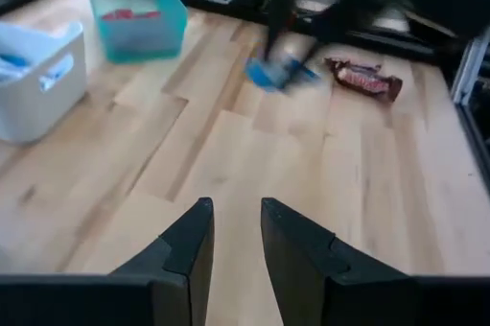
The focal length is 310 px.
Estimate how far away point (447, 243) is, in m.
0.294
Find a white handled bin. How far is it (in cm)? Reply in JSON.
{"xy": [10, 110], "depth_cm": 28.8}
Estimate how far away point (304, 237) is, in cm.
7.5
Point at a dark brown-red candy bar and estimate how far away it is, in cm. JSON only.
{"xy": [359, 78], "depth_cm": 44.9}
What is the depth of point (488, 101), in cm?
54.4
